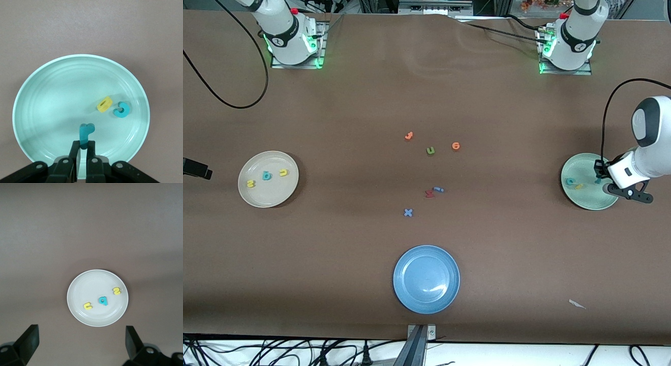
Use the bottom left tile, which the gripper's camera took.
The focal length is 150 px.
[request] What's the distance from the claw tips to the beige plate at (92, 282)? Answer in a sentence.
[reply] The separation between the fingertips and the beige plate at (92, 282) measures 32.4cm.
